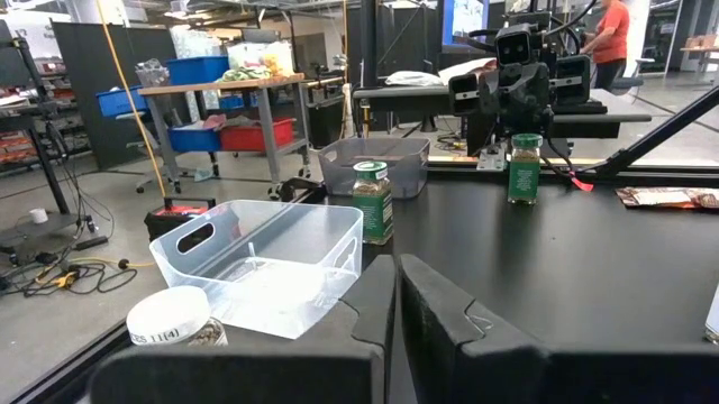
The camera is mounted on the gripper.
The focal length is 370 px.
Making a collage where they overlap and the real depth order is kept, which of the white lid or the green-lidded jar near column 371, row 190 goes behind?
the green-lidded jar
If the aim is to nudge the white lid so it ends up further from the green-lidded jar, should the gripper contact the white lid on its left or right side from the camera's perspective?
right
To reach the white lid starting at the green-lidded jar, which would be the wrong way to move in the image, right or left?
right
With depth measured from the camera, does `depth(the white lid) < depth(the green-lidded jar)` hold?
yes
